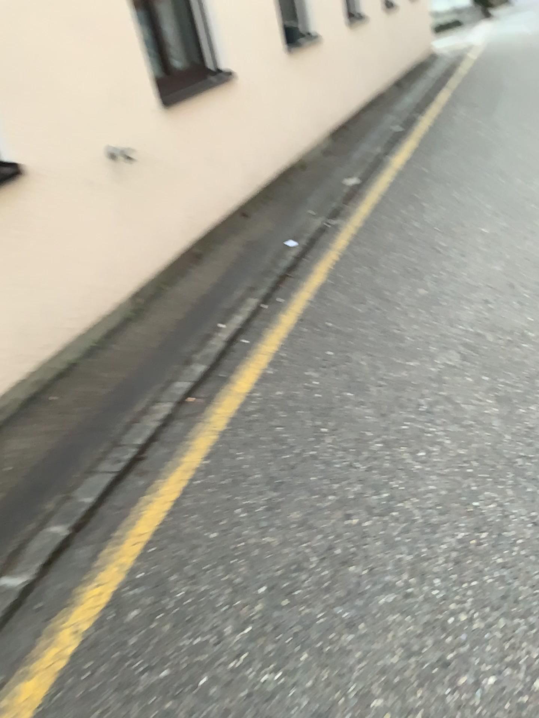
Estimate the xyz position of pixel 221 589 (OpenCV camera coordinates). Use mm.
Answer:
(-130, 669, 1688)

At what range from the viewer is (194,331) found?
3266mm

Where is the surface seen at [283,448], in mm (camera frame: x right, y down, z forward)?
(57, 359, 2207)

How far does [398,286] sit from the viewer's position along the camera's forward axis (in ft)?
10.7

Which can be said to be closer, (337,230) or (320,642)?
(320,642)

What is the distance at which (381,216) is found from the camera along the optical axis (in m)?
4.41

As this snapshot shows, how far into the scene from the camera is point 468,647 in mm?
1360

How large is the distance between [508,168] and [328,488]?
3.84m

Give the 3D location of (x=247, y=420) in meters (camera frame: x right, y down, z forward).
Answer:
(-0.09, 0.28, 2.43)

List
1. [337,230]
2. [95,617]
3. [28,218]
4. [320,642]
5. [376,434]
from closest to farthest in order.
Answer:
[320,642] → [95,617] → [376,434] → [28,218] → [337,230]

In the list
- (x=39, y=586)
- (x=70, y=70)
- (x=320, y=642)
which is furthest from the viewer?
(x=70, y=70)

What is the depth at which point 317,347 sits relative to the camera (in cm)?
286

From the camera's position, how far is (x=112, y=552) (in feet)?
6.31

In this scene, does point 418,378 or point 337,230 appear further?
point 337,230

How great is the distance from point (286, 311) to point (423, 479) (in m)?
1.63

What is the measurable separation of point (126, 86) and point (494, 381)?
2.64 metres

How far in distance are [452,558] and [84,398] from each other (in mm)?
1802

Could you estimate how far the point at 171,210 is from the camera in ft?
12.9

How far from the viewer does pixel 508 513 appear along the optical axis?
1670 millimetres

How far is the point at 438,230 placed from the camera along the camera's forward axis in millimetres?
3887

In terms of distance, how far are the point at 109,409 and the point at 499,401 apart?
1611mm

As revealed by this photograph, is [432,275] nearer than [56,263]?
No

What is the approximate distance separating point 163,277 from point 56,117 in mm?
1255
